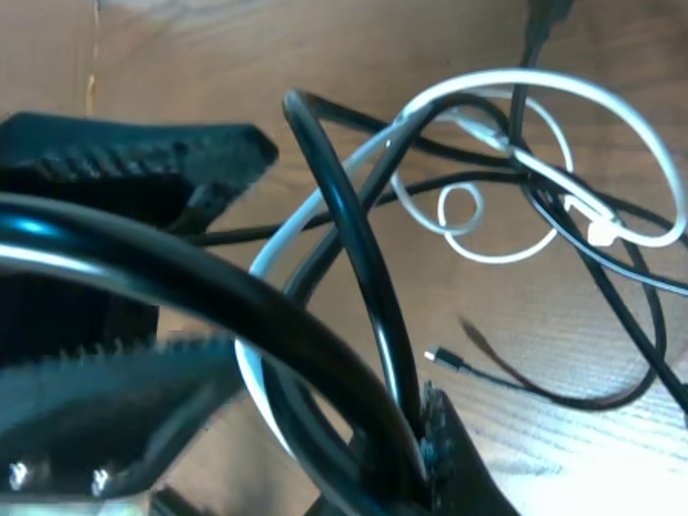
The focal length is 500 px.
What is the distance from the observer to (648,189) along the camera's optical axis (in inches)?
10.28

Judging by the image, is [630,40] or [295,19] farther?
[295,19]

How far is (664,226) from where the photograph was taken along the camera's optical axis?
0.255 m

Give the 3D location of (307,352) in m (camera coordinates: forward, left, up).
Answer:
(0.061, 0.004, -0.011)

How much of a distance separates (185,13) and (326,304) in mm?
467

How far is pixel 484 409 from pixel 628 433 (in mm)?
95

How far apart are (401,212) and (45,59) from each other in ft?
2.551

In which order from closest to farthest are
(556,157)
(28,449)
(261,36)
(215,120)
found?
(28,449)
(556,157)
(261,36)
(215,120)

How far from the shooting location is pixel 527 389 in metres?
0.312

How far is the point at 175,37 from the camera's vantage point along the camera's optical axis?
69.5 cm

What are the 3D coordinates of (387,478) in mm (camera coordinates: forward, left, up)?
(65, -6, -29)

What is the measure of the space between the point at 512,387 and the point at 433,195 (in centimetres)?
14.9

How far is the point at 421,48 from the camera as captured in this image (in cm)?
38.4

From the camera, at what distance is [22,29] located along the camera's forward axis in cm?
85.3

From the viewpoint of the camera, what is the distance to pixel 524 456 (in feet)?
1.023

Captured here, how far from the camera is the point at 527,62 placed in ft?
1.041

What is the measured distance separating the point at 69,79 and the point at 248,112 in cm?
51.7

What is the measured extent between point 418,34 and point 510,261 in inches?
7.72

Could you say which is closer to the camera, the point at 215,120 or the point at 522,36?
the point at 522,36

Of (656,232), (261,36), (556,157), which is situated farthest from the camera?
(261,36)

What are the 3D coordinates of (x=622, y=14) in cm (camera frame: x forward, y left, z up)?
(27.4, -16.2, 14.2)

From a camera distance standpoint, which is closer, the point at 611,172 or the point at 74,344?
the point at 74,344

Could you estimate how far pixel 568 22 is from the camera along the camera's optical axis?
0.298 meters
